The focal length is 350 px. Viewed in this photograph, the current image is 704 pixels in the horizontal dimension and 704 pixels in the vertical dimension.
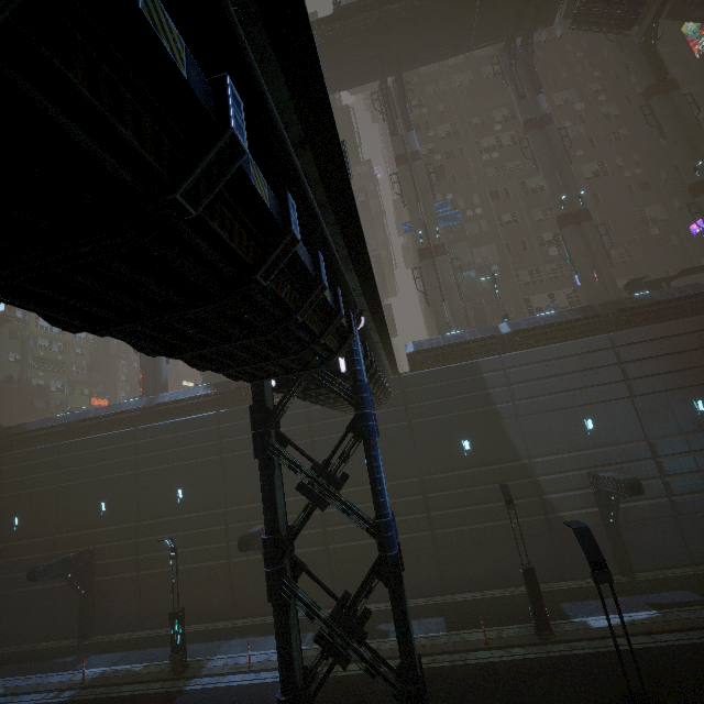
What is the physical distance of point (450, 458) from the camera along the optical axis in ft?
65.9

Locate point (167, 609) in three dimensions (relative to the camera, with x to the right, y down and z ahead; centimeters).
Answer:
(-1092, 1529, 2086)

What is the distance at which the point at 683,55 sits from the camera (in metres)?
37.2

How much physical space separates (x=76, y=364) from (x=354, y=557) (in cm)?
5674

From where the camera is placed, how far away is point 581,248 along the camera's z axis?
25.6 metres

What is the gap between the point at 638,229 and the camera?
31922mm

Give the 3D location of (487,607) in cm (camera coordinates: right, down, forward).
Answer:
(638, 1201, 1653)

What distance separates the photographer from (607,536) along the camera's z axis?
1762cm

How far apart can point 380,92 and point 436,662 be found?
39.8m

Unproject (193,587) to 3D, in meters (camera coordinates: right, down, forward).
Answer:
(-9.44, 14.01, 20.91)

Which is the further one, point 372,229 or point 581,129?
point 372,229

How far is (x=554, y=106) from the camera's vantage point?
119ft

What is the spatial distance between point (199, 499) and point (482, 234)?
32.8 m

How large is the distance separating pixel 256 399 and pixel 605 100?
46.6 meters

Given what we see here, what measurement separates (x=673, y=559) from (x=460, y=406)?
12244 millimetres

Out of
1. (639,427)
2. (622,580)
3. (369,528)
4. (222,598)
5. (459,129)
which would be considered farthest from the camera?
(459,129)

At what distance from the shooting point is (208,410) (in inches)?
939

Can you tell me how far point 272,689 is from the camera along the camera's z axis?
13.4 m

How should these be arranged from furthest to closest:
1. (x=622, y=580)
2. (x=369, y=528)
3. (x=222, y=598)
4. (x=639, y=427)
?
(x=222, y=598)
(x=639, y=427)
(x=622, y=580)
(x=369, y=528)

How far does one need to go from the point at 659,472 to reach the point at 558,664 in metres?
11.6

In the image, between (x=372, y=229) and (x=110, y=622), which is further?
(x=372, y=229)

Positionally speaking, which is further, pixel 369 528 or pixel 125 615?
pixel 125 615

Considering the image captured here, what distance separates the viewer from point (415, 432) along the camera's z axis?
20500mm
